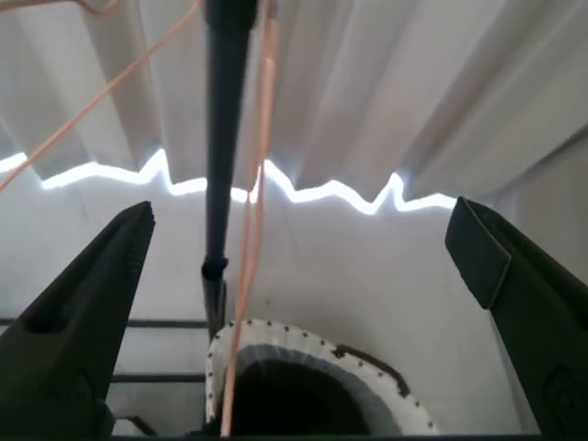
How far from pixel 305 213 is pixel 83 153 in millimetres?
704

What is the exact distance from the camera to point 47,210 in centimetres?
115.9

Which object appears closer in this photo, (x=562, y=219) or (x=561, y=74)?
(x=561, y=74)

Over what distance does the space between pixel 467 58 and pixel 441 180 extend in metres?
0.57

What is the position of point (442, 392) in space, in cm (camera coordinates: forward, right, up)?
(120.8, 44.5, -51.6)

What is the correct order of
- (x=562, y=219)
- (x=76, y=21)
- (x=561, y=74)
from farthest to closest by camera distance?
(x=562, y=219) → (x=561, y=74) → (x=76, y=21)

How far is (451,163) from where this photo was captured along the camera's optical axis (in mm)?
1207

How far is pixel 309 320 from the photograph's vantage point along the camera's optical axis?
1.22 m

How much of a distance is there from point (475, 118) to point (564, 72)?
0.644 feet

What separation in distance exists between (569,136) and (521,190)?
0.21 metres

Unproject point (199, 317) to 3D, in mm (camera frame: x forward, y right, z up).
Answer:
(1147, -279, -284)

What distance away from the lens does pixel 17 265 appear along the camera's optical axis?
1.10 m

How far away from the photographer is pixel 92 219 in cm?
118.1

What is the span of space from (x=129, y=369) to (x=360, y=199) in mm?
893

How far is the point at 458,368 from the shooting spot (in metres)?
1.24

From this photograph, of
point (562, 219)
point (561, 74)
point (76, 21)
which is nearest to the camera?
point (76, 21)

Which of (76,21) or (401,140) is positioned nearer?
(76,21)

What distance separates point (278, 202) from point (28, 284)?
784mm

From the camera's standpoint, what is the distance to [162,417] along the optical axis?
104.1 centimetres

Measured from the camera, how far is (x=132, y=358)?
1072 mm

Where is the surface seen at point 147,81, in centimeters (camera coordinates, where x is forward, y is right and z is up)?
(84.9, -32.1, 30.5)

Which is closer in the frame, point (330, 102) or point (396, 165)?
point (330, 102)

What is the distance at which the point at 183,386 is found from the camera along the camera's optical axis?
107.8 centimetres
